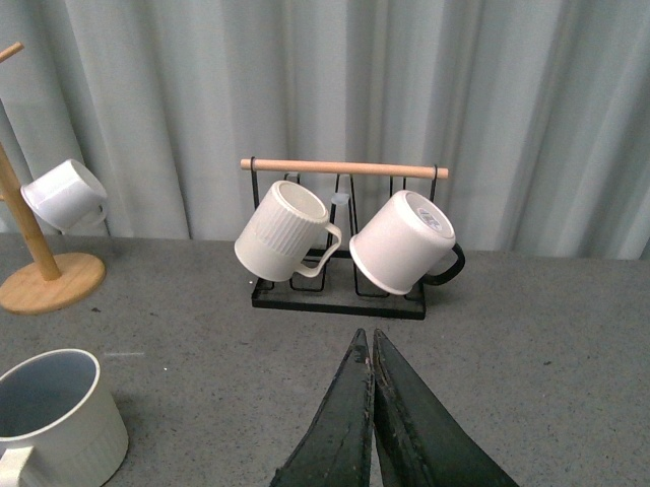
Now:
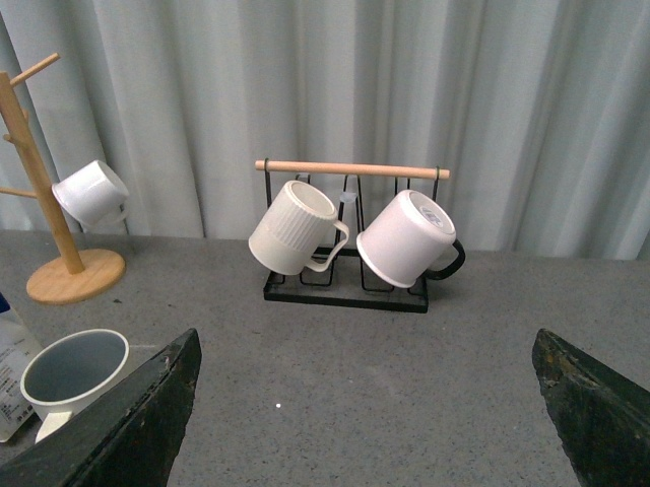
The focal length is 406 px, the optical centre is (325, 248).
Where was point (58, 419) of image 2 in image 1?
[18, 456]
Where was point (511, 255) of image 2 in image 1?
[510, 255]
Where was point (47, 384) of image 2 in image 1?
[7, 412]
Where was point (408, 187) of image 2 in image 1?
[404, 186]
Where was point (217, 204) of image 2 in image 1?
[203, 204]
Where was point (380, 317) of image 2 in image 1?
[375, 324]
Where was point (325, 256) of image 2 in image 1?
[317, 258]
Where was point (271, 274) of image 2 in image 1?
[259, 280]
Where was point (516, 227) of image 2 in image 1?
[516, 226]
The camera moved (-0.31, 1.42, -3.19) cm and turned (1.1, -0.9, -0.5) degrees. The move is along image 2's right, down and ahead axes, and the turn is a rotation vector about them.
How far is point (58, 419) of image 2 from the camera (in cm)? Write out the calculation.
Match in image 1: (18, 456)
Lens distortion: small
Corrected for the turn = (18, 456) rotated by (-1.1, 0.9, 0.5) degrees = (23, 461)
Disparity in y = 461 - 419 = 42 px
Pixels from centre = 461 - 248 = 213 px
Depth = (focal length × move down - pixels from centre × move ahead) / disparity = (406 × 1.42 - 213 × (-3.19)) / 42 = (576.52 - (-679.47)) / 42 = 1255.99 / 42 = 29.9 cm
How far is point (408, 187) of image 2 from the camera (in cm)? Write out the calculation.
Match in image 1: (404, 186)
Lens distortion: small
Corrected for the turn = (404, 186) rotated by (-1.1, 0.9, 0.5) degrees = (411, 194)
Disparity in y = 194 - 187 = 7 px, too small to triangulate
Depth by eye ≈ 53.8 cm
